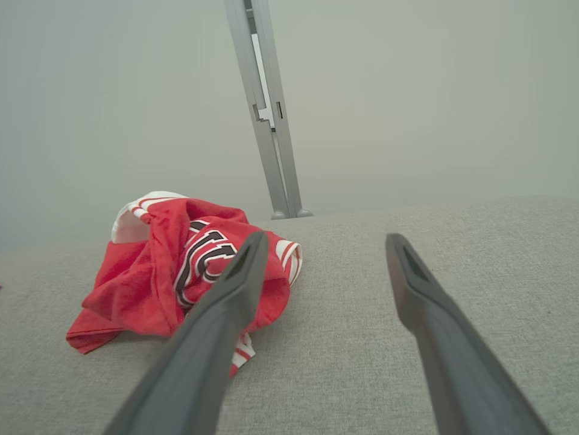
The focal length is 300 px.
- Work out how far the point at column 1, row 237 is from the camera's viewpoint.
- Roughly 0.929 meters.
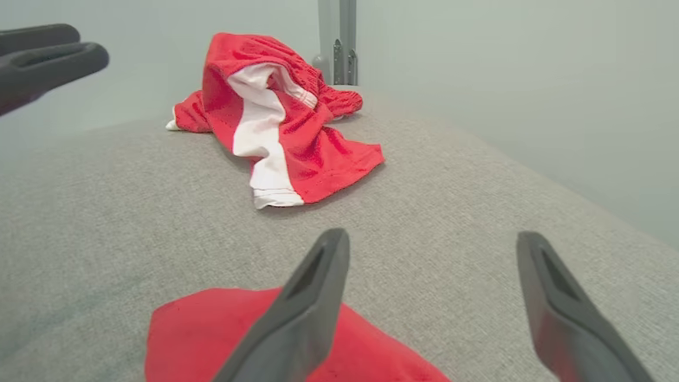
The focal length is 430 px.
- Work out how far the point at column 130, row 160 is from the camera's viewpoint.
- Roughly 0.415 meters.
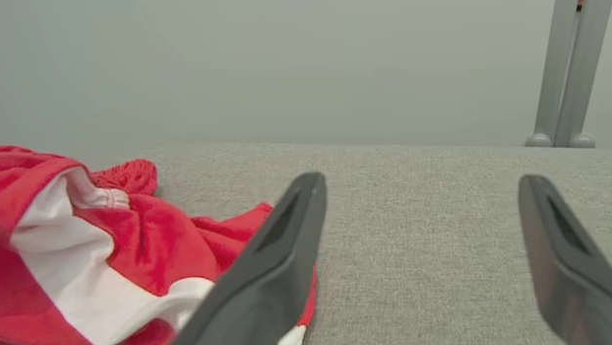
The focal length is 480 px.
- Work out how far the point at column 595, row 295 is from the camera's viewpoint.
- Roughly 0.069 meters.
